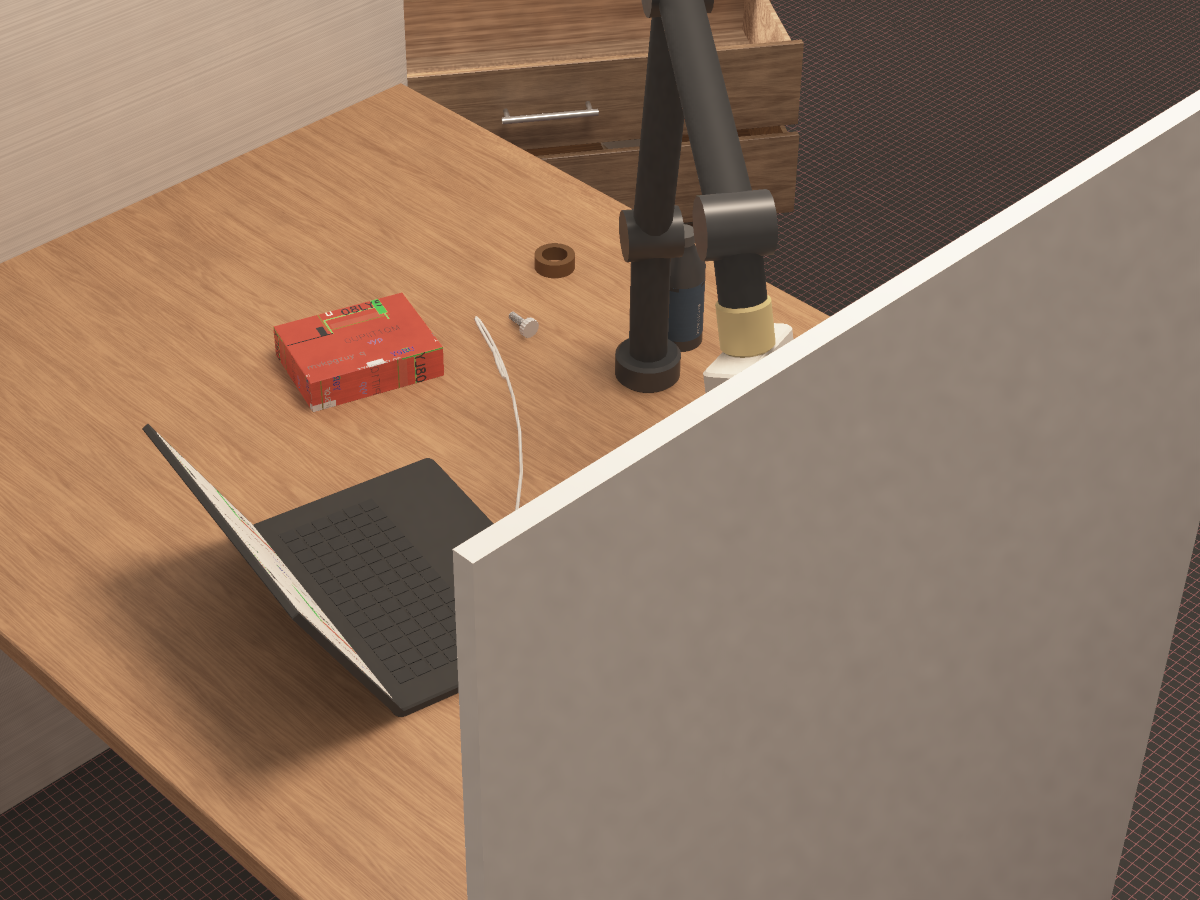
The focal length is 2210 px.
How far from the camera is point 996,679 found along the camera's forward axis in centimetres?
219.3

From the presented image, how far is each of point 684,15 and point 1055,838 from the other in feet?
3.47

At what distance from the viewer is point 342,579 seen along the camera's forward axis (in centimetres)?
227.2

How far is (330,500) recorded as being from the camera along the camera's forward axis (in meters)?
2.37

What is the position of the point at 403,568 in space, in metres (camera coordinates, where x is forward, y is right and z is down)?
(2.287, -0.203, 0.123)

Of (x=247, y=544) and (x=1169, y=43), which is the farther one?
(x=1169, y=43)

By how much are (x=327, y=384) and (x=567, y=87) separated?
1.05 metres

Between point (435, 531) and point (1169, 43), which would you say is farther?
point (1169, 43)

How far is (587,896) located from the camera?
5.854 feet

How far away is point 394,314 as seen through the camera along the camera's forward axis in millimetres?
2592

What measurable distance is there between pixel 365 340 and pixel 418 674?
0.53m

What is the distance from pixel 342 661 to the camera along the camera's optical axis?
204.3 cm

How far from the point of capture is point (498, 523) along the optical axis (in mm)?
1490

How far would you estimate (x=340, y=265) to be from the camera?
2747 mm

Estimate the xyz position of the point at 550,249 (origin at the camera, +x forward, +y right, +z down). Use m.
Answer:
(2.750, -0.062, -0.249)

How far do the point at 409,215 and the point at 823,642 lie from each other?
114.9cm

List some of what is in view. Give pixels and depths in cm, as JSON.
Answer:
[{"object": "bolt", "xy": [525, 325], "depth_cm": 261.5}]

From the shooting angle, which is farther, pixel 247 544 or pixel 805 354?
pixel 247 544
